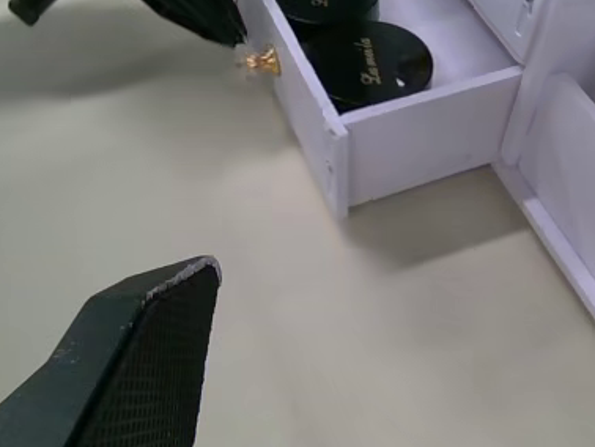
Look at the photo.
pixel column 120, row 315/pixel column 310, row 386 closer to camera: pixel column 120, row 315
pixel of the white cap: No white cap in view.
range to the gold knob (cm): 27
